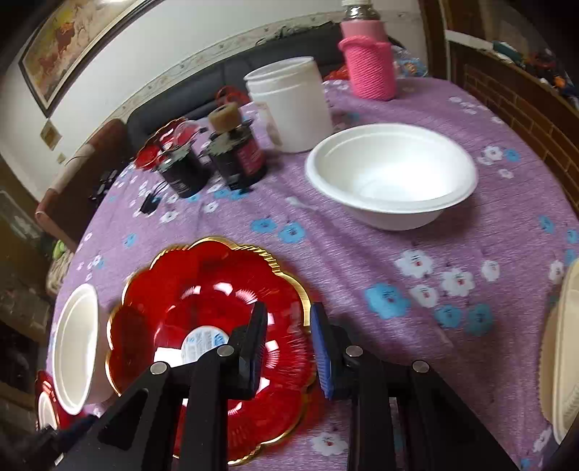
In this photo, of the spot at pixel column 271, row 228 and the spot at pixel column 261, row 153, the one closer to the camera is the spot at pixel column 271, row 228.
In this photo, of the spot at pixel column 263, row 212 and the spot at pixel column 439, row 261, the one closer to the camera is the spot at pixel column 439, row 261.
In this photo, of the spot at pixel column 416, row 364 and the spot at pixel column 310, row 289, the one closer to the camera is the spot at pixel column 416, row 364.
